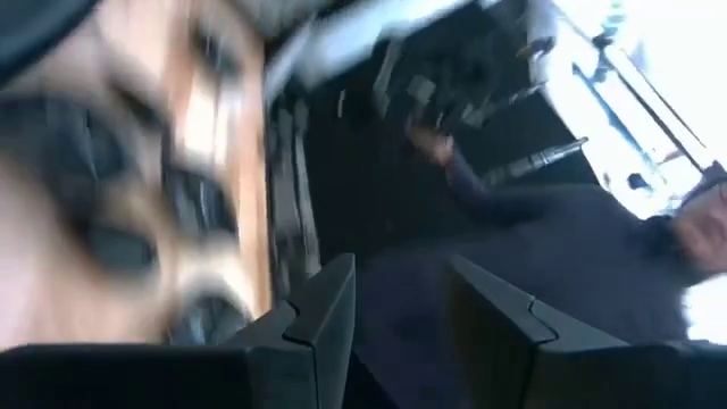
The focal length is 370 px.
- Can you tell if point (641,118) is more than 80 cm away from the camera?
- Yep
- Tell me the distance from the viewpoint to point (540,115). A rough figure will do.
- The depth is 199 cm.
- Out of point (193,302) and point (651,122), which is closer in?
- The closer one is point (193,302).
